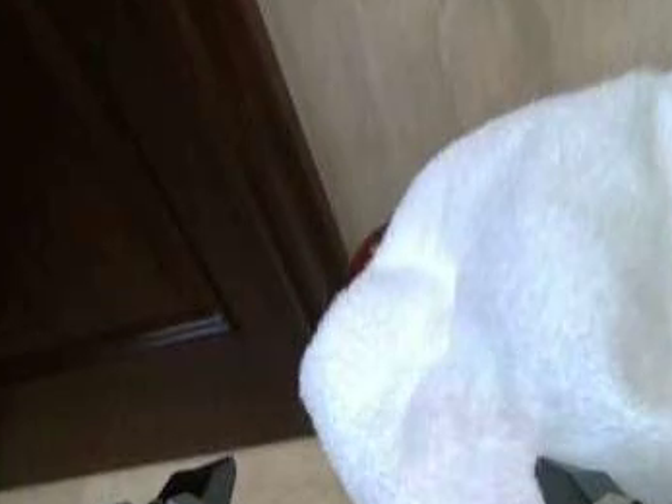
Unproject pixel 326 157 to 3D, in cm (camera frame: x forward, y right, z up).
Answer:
(45.2, -0.6, 5.1)

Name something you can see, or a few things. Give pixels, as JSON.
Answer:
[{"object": "towel", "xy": [659, 297]}]

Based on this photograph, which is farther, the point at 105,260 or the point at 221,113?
the point at 105,260

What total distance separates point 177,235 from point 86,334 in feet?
0.66

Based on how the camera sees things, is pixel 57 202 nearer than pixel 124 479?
Yes

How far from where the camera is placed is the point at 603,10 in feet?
1.24

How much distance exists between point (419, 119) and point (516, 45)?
0.241 ft

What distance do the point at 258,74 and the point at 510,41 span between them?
0.16 meters

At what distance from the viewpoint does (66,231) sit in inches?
26.73

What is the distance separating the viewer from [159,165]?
0.61 meters

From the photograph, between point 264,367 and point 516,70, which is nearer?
point 516,70

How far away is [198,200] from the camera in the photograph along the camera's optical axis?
63.2 cm

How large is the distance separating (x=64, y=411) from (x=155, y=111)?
45.3 cm

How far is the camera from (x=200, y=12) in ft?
1.20

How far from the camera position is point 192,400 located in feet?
2.73

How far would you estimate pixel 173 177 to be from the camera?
61.8cm

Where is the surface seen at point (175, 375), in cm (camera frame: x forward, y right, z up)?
(80.1, -20.4, -11.7)

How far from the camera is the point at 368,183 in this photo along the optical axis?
46.1cm
